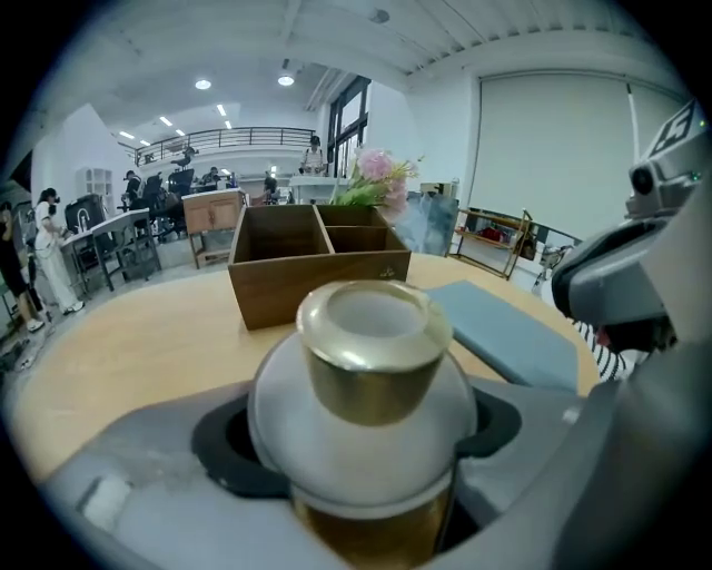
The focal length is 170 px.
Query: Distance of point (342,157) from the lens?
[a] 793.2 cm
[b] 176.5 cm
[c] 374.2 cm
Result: c
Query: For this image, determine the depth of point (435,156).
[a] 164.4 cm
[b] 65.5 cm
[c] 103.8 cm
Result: a
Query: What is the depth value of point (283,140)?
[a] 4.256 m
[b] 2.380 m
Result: a
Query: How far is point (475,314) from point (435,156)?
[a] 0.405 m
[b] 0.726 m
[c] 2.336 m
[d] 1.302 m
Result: c
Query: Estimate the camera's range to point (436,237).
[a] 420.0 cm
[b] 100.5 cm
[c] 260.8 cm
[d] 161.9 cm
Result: d
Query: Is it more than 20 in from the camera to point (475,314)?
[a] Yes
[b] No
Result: b
